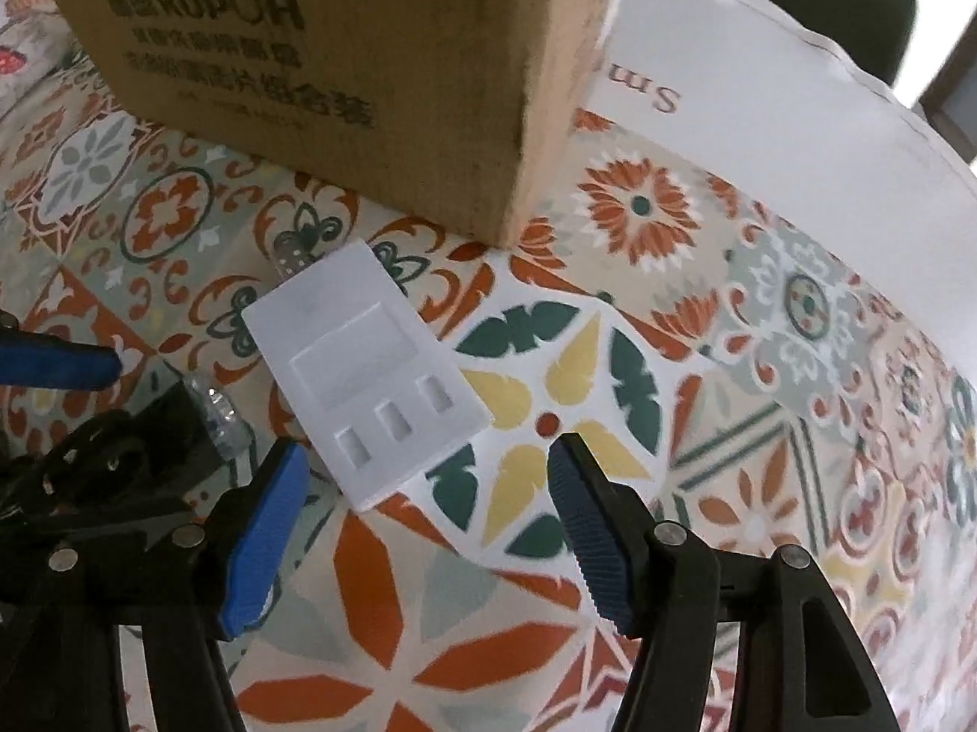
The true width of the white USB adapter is 48 mm.
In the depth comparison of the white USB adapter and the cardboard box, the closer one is the cardboard box.
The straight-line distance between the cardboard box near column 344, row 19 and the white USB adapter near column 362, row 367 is 96 mm.
